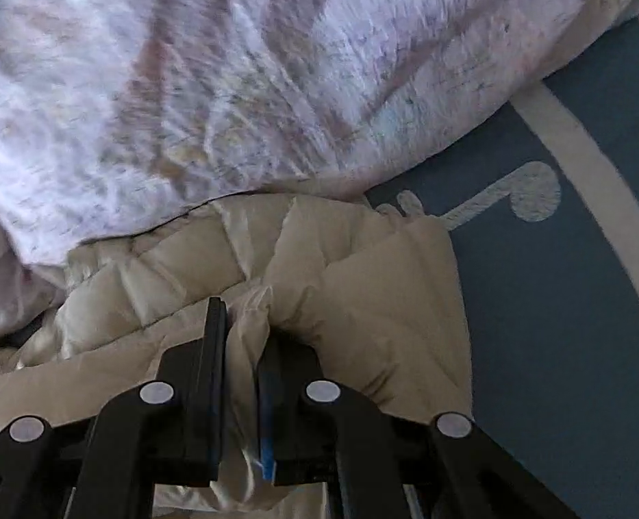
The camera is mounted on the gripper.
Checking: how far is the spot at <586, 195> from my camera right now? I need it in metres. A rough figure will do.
Around 0.21 m
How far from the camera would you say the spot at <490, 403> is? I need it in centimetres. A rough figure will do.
Around 20 cm
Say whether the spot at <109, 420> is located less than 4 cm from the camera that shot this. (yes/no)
No
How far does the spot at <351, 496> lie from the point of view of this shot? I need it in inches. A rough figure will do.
Around 2 in
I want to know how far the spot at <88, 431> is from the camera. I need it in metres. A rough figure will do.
Around 0.07 m
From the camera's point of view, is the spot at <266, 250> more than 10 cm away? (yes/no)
Yes
